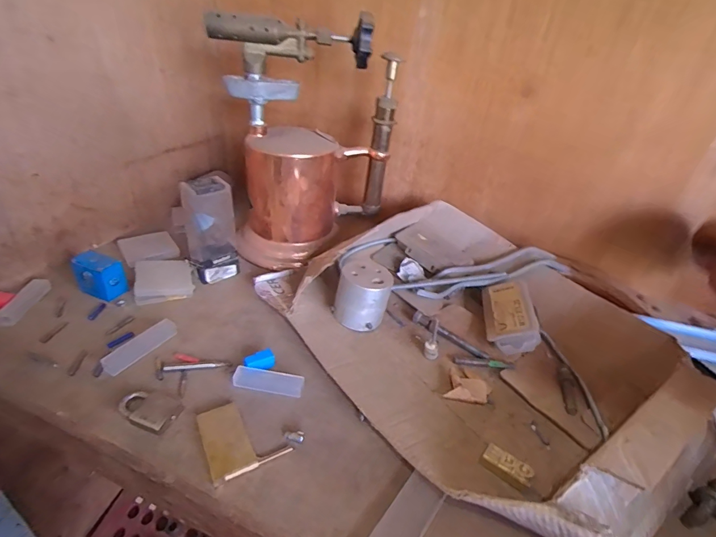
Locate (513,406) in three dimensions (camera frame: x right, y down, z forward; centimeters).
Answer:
(12.5, 11.1, 31.3)

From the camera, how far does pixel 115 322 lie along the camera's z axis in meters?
0.358

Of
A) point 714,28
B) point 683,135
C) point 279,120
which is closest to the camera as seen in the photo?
point 714,28

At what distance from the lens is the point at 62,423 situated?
27.6 cm

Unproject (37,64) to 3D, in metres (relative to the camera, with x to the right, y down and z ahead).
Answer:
(-0.281, -0.179, 0.342)

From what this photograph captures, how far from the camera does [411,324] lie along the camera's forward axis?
1.267 ft

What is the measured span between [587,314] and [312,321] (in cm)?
28.6

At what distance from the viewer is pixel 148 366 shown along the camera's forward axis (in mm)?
315

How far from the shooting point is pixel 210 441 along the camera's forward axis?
0.266 metres

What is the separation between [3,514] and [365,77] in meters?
1.967

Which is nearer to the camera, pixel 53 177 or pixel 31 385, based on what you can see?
pixel 31 385

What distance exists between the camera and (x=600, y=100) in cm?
41.0

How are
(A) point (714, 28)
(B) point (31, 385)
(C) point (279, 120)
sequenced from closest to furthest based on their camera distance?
(B) point (31, 385)
(A) point (714, 28)
(C) point (279, 120)

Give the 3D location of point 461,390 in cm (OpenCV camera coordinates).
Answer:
(8.3, 9.8, 31.2)

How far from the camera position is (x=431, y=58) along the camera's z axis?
17.79 inches

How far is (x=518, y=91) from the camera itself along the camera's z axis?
1.430 ft

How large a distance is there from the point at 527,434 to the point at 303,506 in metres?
0.173

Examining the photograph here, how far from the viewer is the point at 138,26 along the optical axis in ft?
1.422

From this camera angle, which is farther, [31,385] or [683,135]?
[683,135]

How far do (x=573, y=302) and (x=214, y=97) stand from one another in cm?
53.3

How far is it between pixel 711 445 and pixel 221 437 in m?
0.359

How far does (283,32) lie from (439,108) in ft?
0.666

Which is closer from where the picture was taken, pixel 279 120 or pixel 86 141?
pixel 86 141
